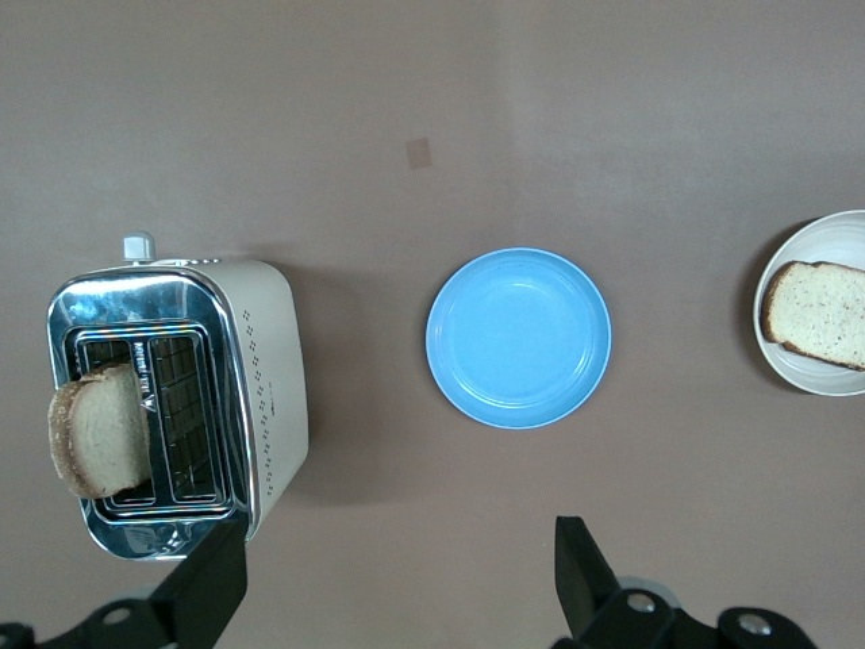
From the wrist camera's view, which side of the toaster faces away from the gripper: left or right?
left
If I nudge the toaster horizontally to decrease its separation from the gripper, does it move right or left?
right
